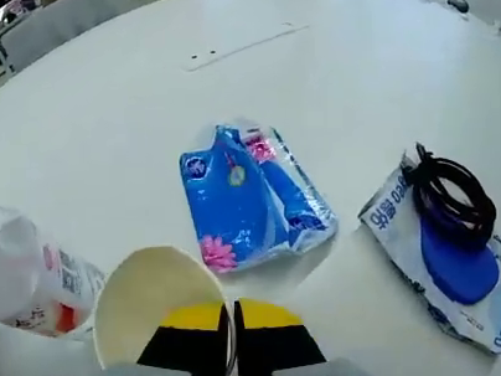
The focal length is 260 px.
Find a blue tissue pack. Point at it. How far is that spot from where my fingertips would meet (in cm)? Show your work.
Where the fingertips would meet: pixel (227, 286), depth ≈ 12.4 cm
Blue tissue pack: pixel (256, 206), depth ≈ 20.4 cm
Ahead = object depth - fingertip depth = 20.4 - 12.4 = 8.0 cm
Right of the fingertips ≈ 2.1 cm
Down from the fingertips ≈ -3.4 cm
Distance = √(ahead² + right² + down²) = √(8.0² + 2.1² + (-3.4)²) = 8.9 cm
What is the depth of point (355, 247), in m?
0.192
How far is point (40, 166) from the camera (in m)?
0.292
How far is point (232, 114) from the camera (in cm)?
30.0
